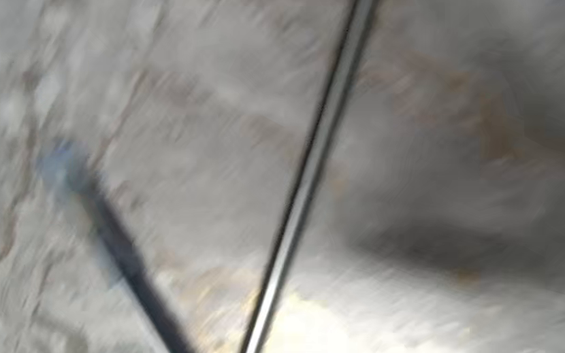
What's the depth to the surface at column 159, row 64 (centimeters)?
about 15.3 centimeters
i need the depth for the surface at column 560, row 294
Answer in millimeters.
about 126 millimeters
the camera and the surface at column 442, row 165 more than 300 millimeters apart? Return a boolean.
false
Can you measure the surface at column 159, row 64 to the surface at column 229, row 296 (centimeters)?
about 7.4 centimeters
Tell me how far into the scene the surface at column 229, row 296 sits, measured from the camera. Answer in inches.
about 6.2 inches
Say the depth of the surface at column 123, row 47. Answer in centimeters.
about 15.6 centimeters
